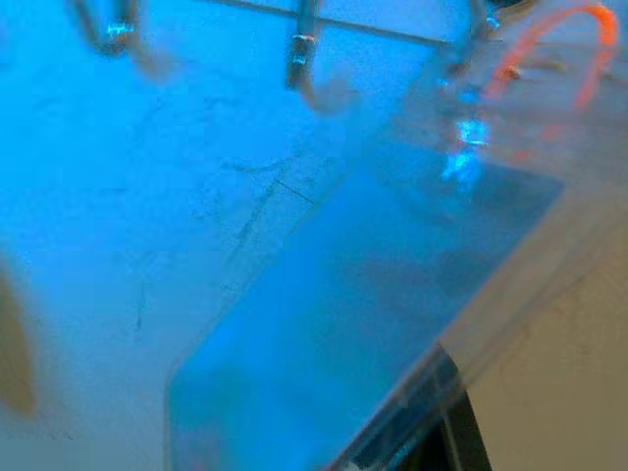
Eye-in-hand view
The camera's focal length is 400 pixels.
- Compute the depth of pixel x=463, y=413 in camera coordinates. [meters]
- Pixel x=463, y=413 lies at roughly 0.071 m from the camera.
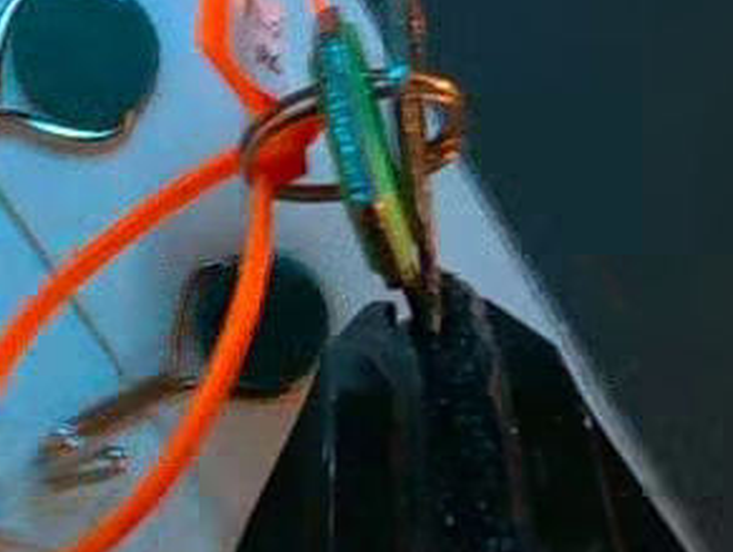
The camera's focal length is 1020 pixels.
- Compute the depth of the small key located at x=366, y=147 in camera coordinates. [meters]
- The small key located at x=366, y=147 lies at roughly 0.096 m from the camera.
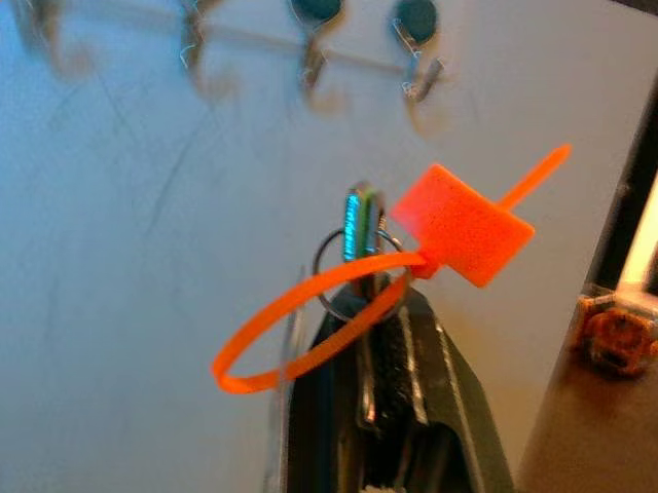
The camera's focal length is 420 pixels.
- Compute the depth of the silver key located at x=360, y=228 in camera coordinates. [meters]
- The silver key located at x=360, y=228 lies at roughly 0.088 m from the camera.
